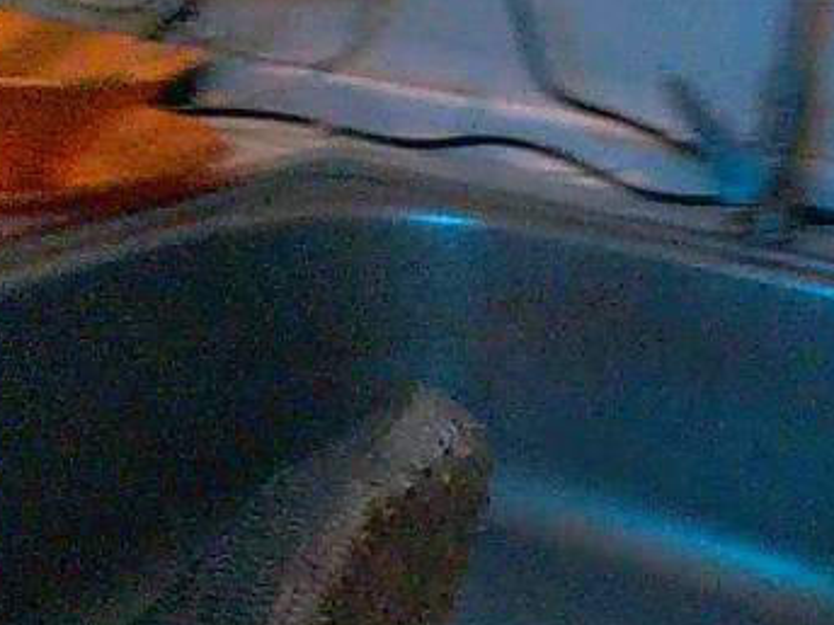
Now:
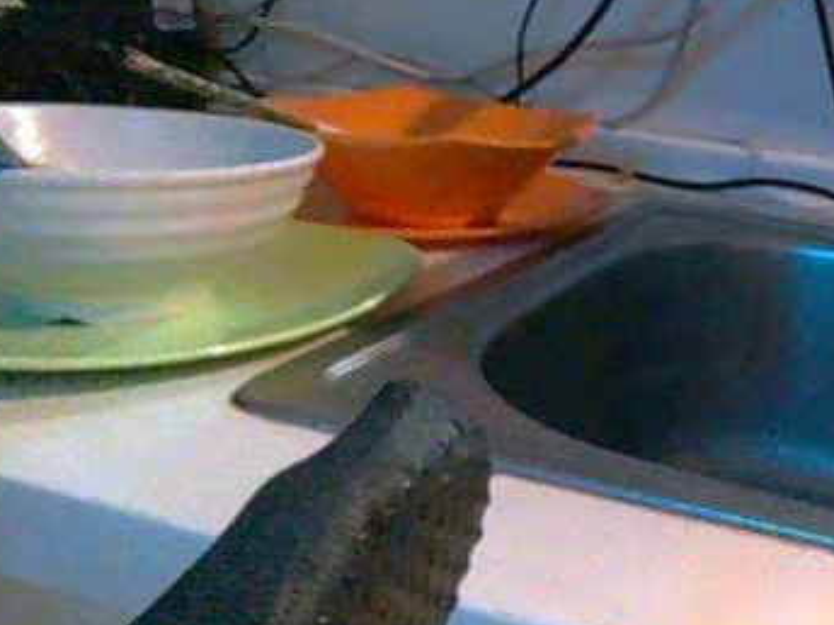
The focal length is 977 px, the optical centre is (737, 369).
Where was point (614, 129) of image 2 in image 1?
[321, 73]
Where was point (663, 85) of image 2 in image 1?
[361, 19]
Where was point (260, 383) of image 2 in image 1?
out of view
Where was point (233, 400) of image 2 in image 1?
out of view
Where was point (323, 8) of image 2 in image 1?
out of view
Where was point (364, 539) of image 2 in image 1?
on the gripper
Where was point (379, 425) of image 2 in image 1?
on the gripper
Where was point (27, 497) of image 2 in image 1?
out of view
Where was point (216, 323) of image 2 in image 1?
out of view
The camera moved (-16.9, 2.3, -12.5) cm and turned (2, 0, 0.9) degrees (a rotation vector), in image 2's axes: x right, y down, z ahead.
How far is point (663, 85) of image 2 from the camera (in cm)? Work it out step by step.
In image 1: (361, 19)
Lens distortion: small
Without the rotation = (361, 19) rotated by (-2, 0, -0.9) degrees = (360, 63)
Disparity in x = 360 - 663 = -303 px
Pixels from centre = 360 - 737 = -377 px
Depth = (focal length * move right - pixels from centre * move ahead) / disparity = (977 * (-16.9) - (-377) * (-12.5)) / (-303) = (-16511.3 - 4712.5) / (-303) = -21223.8 / (-303) = 70.0 cm
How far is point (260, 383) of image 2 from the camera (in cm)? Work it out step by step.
In image 1: out of view, so can't triangulate
Estimated depth ≈ 33.1 cm
